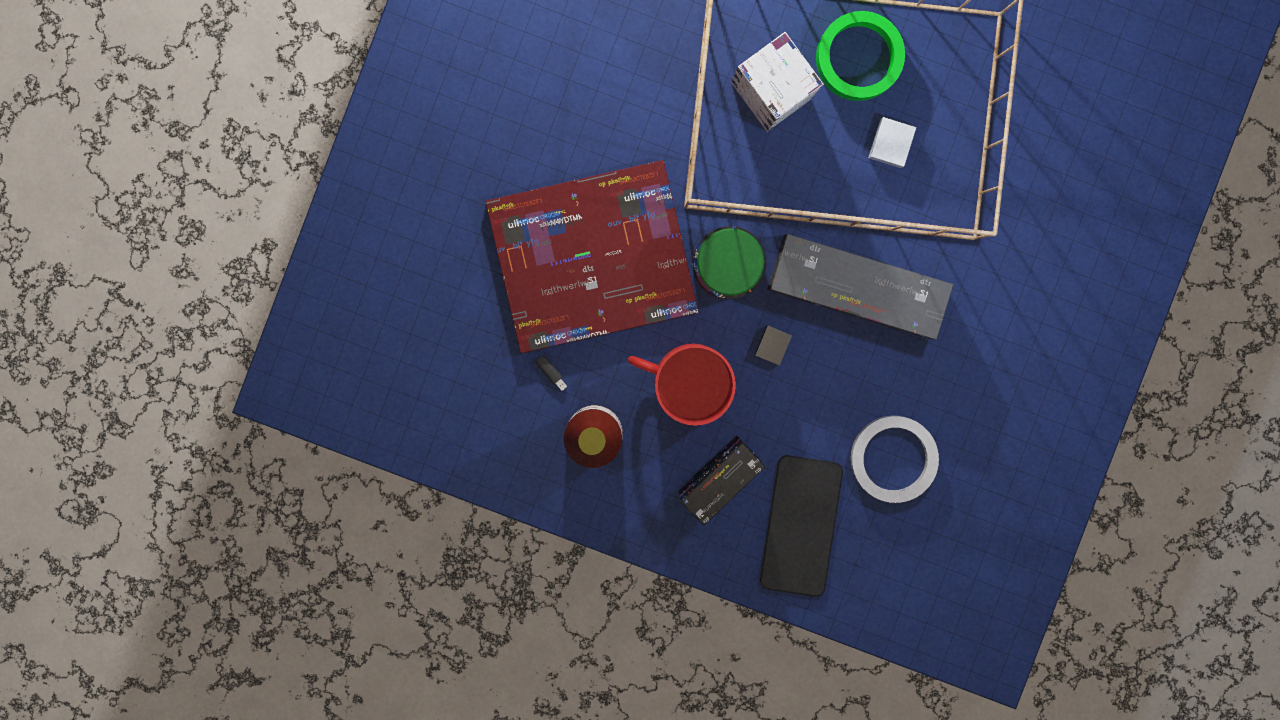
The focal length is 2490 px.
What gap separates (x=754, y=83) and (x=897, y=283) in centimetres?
30.3

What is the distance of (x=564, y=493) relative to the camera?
295.3cm

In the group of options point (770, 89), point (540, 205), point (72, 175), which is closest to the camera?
point (770, 89)

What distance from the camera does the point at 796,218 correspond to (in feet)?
9.65

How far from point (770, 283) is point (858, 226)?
13.0 centimetres

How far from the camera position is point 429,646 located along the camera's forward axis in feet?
11.69

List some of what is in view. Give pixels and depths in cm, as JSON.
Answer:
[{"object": "jar", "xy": [729, 262], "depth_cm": 283.1}]

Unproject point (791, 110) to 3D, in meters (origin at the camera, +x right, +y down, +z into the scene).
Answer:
(0.172, -0.284, 2.825)

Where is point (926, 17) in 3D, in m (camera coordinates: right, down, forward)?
(0.339, -0.405, 2.941)

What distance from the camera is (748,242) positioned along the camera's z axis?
9.285 ft

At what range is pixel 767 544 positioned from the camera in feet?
9.67

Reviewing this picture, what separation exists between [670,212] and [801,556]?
1.430 ft

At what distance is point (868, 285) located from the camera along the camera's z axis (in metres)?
2.87

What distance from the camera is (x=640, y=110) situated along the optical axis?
9.656ft

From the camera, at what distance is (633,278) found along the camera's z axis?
115.17 inches

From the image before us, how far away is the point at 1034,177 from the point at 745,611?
902mm

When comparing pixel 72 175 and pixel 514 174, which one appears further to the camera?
pixel 72 175

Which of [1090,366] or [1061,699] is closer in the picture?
[1090,366]
